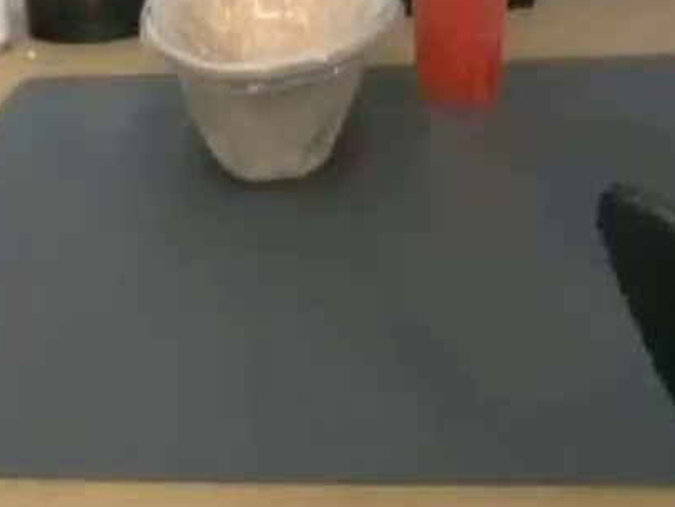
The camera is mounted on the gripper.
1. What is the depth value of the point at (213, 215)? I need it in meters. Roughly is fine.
0.42
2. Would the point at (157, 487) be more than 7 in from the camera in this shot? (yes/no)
Yes.
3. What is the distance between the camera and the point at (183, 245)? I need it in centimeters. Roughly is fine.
39
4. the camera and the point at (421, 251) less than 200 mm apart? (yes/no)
No.
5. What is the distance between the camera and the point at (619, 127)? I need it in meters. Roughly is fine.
0.52
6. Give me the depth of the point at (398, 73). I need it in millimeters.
610
